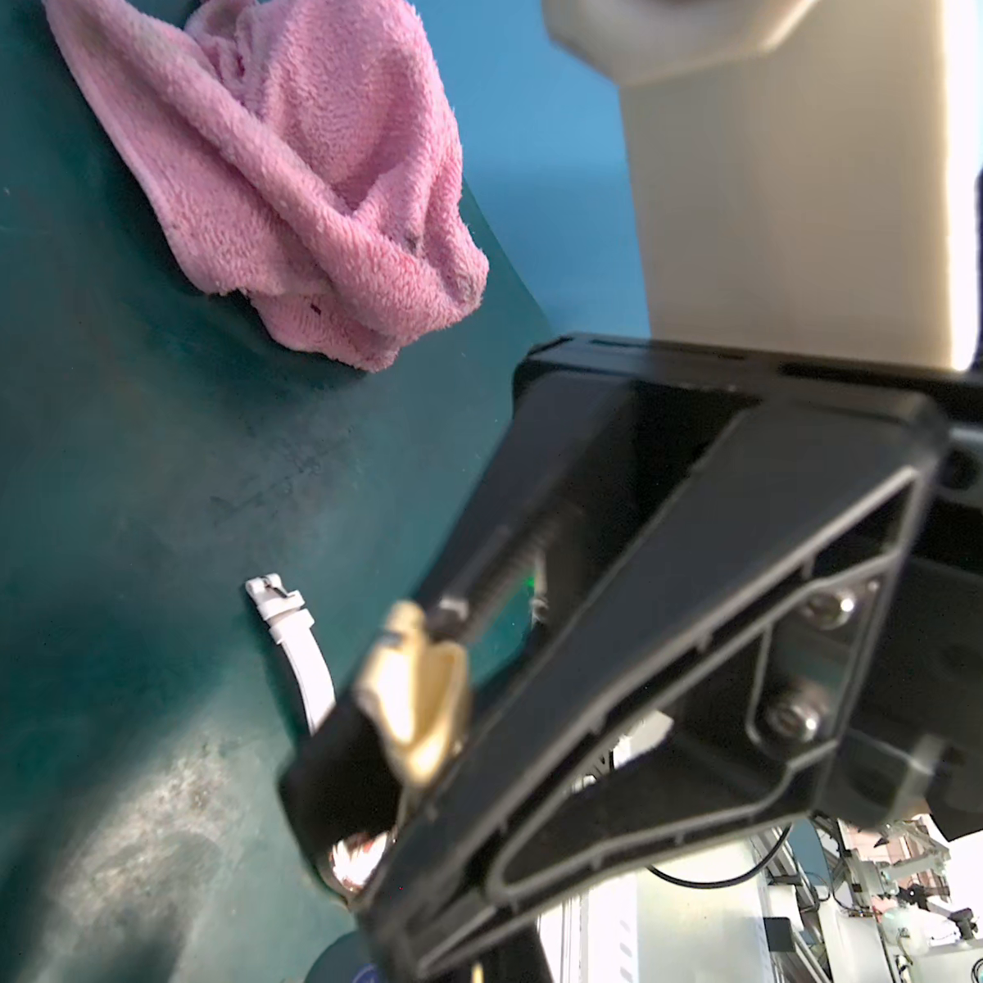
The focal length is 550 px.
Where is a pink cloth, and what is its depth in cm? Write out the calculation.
Location: (337, 90)
Endpoints: (157, 216), (433, 60)
Apparent span = sqrt((433 - 157)^2 + (216 - 60)^2) = 317 px
Physical span: about 10.1 cm
Depth = focal length * physical span / apparent span = 550 * 10.1 / 317 = 17.5 cm
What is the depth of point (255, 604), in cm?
16.0
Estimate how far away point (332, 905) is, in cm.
15.3
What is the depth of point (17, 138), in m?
0.139
